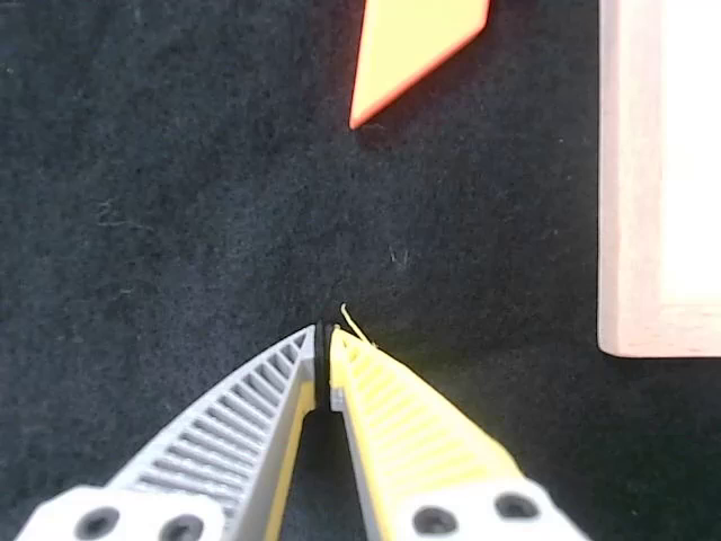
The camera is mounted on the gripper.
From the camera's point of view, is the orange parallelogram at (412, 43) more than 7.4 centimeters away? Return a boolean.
True
